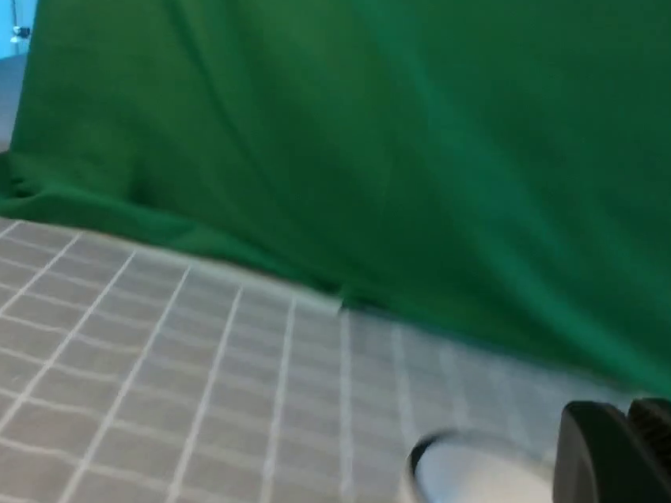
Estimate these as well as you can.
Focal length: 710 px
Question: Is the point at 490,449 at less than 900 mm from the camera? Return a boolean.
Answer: true

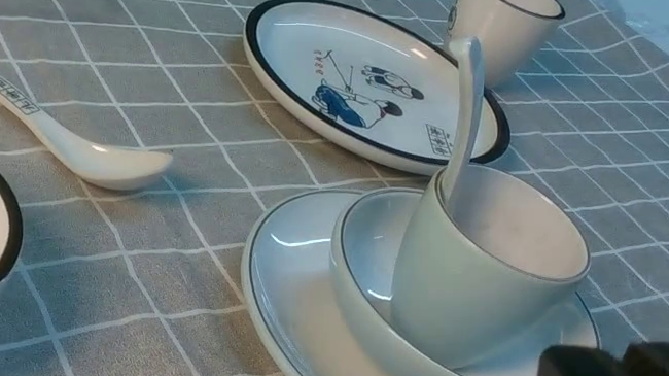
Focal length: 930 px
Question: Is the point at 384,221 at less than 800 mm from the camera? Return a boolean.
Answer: true

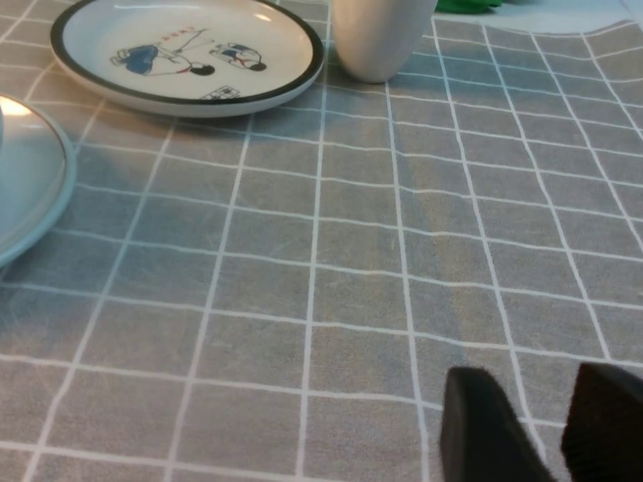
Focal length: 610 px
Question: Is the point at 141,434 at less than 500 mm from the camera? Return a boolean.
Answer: true

